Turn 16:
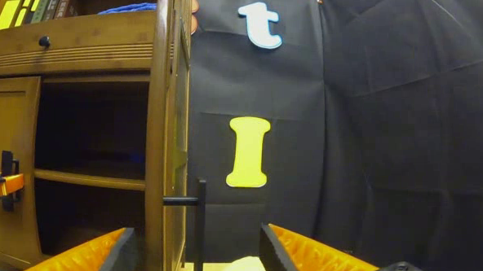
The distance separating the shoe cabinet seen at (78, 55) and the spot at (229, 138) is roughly 68.9 cm.
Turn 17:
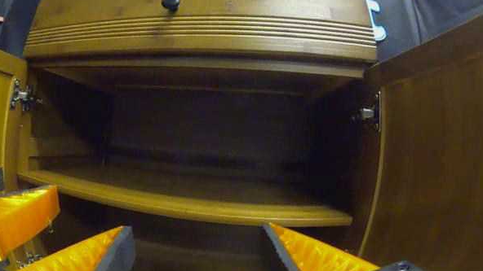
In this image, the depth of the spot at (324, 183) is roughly 48.9 cm.
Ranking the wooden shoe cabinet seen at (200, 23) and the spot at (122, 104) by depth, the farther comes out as the spot at (122, 104).
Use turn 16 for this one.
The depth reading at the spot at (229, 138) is 102.1 cm.
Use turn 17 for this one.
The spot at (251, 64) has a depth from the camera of 32.3 cm.
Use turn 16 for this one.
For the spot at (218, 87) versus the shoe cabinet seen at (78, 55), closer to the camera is the shoe cabinet seen at (78, 55).
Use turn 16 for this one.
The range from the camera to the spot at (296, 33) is 114.1 cm.
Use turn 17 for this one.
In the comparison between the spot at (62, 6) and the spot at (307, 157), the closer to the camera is the spot at (62, 6).
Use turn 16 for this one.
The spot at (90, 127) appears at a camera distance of 76.6 cm.
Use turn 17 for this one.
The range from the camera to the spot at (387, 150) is 27.7 cm.
